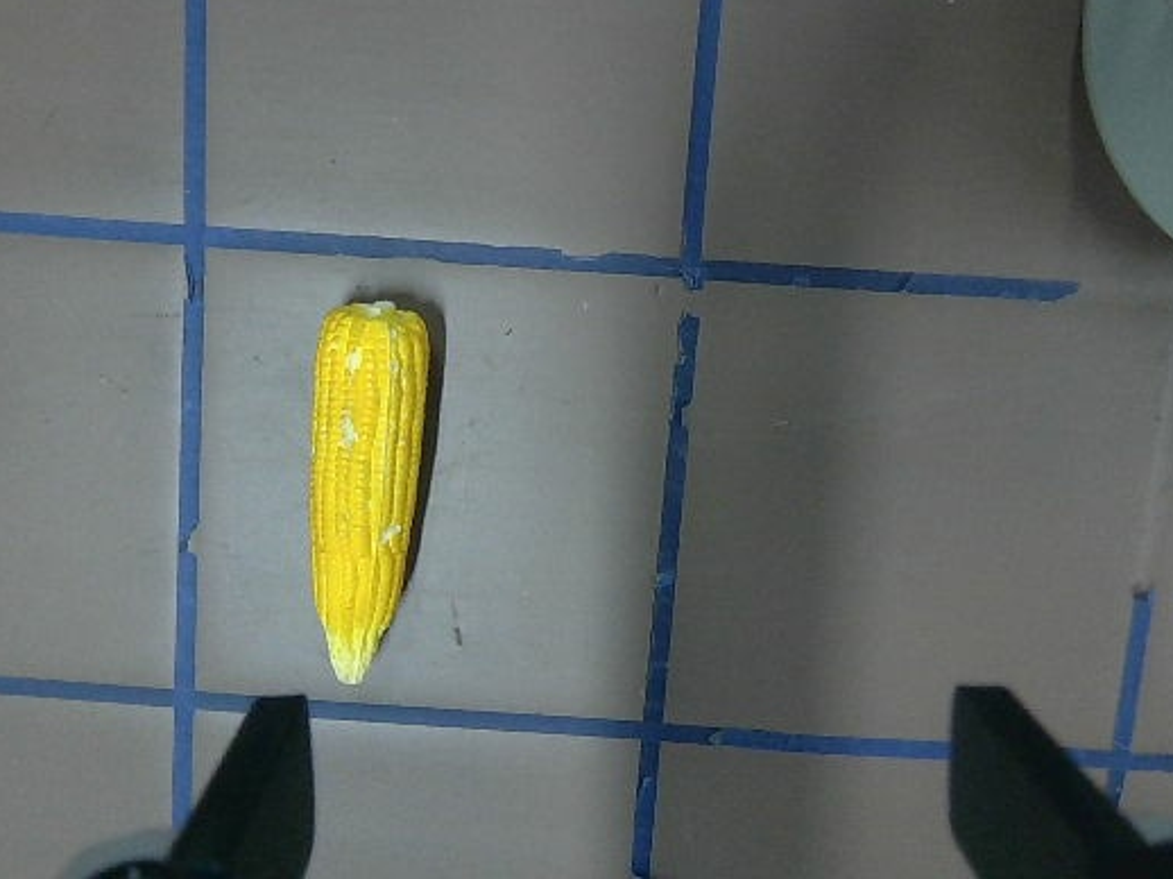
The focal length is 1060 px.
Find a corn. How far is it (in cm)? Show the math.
Position in the image: (370, 368)
Endpoints: (343, 680), (377, 303)
Span in the image = sqrt((377 - 343)^2 + (680 - 303)^2) = 379 px
True span ≈ 17.7 cm
Distance from the camera = focal length * true span / span in the image = 1060 * 17.7 / 379 = 49.5 cm
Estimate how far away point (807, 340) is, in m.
0.496
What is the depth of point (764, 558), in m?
0.513
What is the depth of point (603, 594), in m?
0.517
